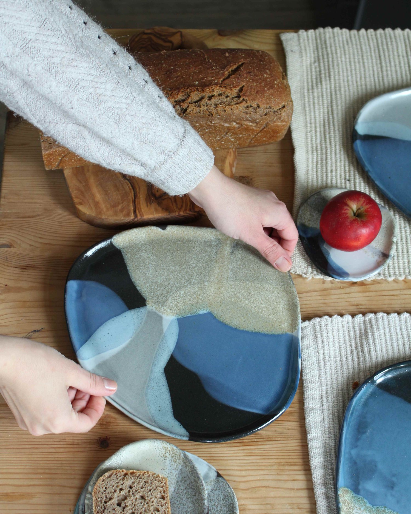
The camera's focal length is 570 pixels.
[request] What distance is the loaf of bread seen at (213, 98) from the camera at in m? Answer in JSON.
[reply] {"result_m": 0.652}
[request] distance from camera to the red apple in m? Answer in JSON.
[reply] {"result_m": 0.640}
[request] What's the range from the camera to the olive wood cutting board seen at (123, 189) in m? Answer in JSON.
[reply] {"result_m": 0.689}
[request] What's the distance between the olive wood cutting board seen at (123, 189) and the small round dish seen at (340, 257) in m? Answer in JSON.
[reply] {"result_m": 0.270}
[request] Need depth of point (157, 427) from the camera. Use m. Answer in JSON.
[reply] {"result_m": 0.610}
[request] Say the depth of point (107, 86). Use m. Answer in JSON.
[reply] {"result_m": 0.514}
[request] How far does the camera sit from the small round dish seen at (340, 257) in m? Answer in JSON.
[reply] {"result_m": 0.674}
[request] Point (164, 323) to the loaf of bread seen at (213, 98), how far in m? Answer in JSON.
[reply] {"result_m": 0.262}
